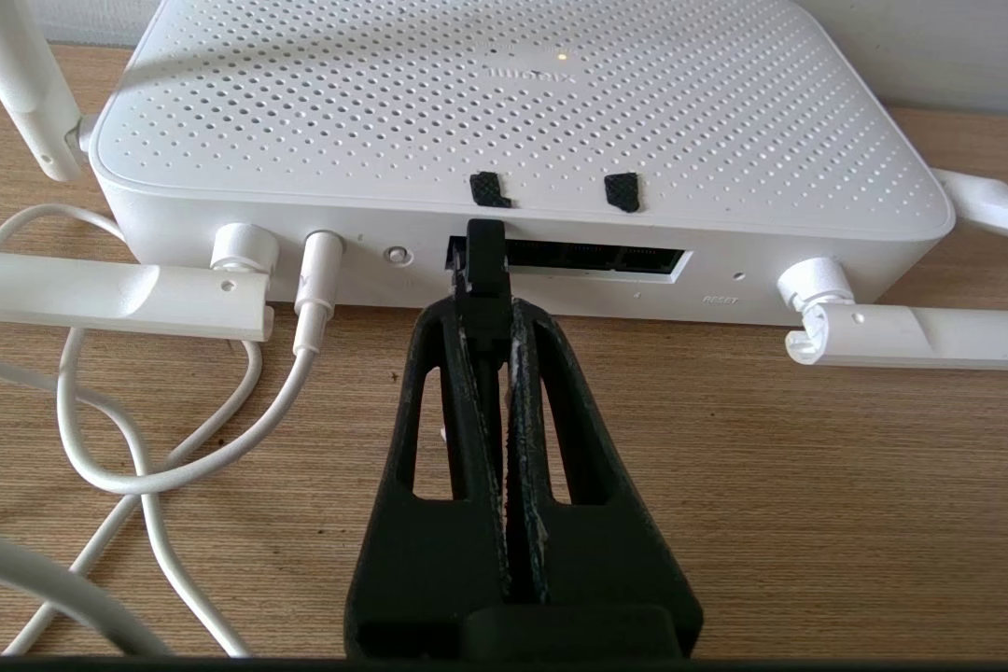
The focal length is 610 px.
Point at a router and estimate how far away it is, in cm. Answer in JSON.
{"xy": [679, 147], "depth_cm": 14.3}
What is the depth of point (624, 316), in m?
0.16
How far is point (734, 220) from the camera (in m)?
0.13
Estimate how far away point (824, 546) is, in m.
0.13
